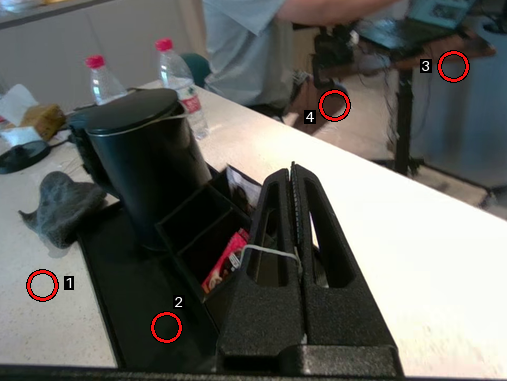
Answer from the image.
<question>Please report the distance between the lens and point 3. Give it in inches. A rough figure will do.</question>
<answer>56</answer>
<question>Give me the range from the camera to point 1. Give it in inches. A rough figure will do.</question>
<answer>19</answer>
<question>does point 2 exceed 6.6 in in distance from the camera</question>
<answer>yes</answer>
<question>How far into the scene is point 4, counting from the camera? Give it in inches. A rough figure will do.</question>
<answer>56</answer>
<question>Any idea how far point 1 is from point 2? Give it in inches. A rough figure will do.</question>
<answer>9</answer>
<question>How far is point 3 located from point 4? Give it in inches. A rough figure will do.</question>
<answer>21</answer>
